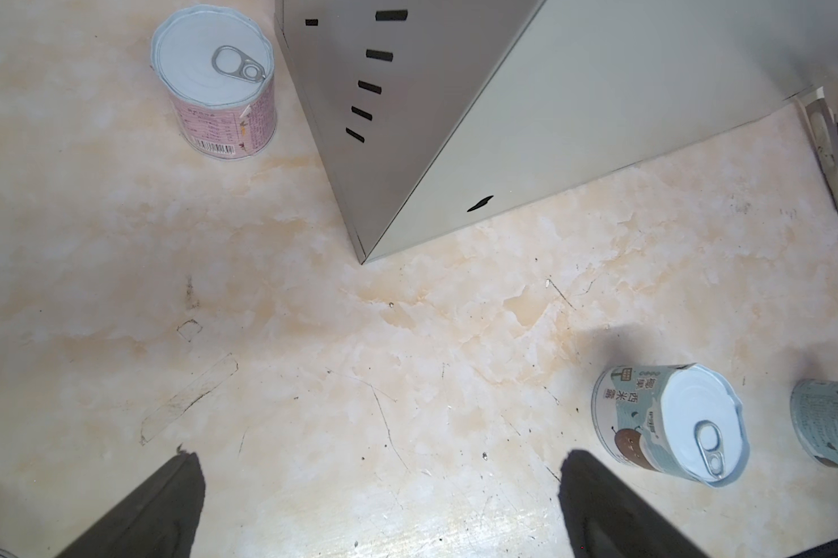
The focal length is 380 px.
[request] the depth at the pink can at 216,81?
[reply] 243 mm
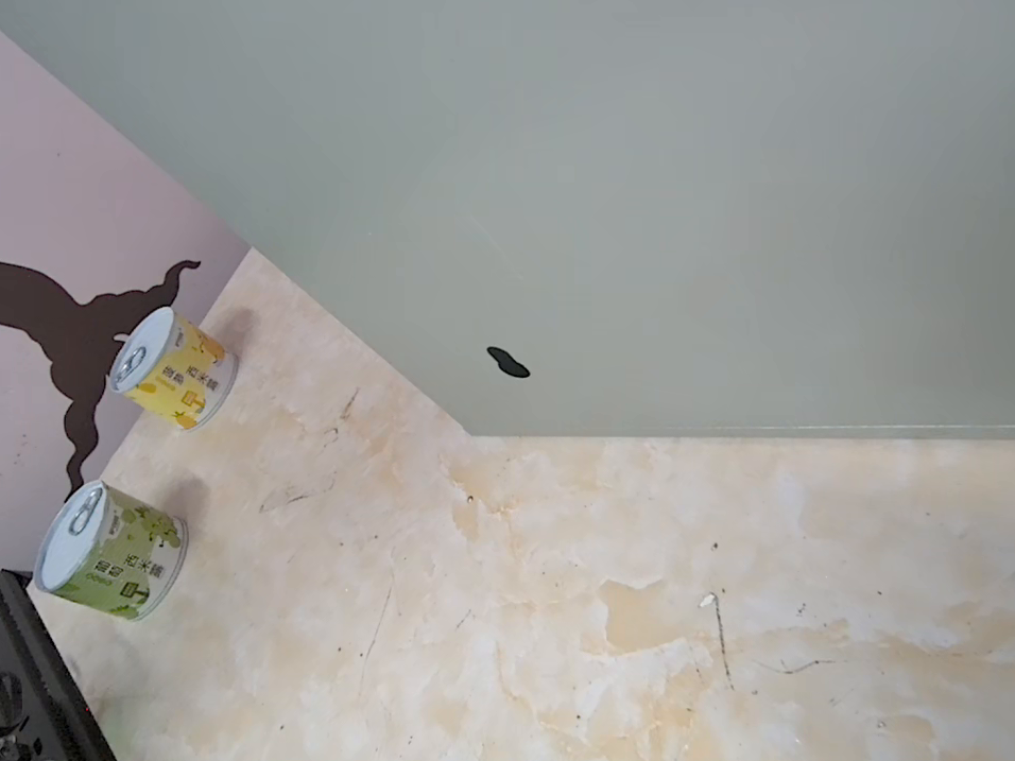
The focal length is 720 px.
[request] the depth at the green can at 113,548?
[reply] 471 mm
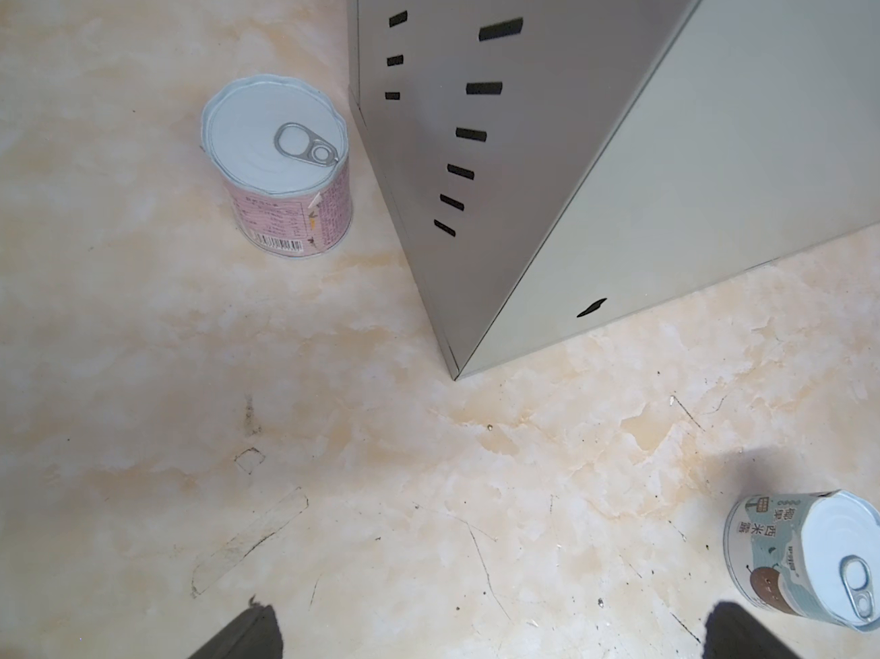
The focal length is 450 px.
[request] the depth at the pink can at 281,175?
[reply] 243 mm
